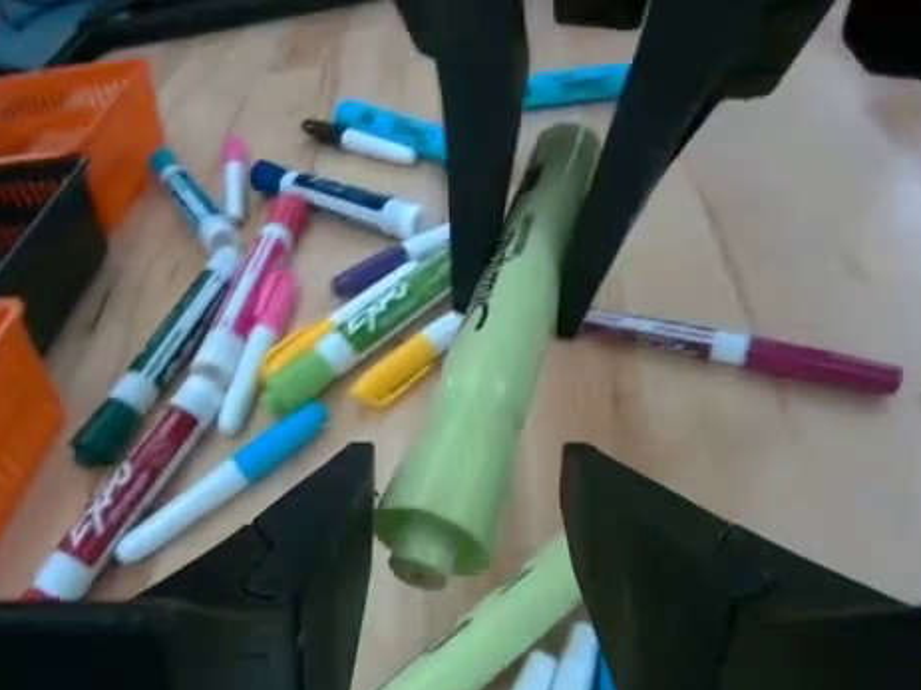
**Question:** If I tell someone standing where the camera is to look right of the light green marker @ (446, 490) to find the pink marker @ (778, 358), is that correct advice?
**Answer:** yes

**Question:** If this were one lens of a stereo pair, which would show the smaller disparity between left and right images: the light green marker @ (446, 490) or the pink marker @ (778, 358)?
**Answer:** the pink marker

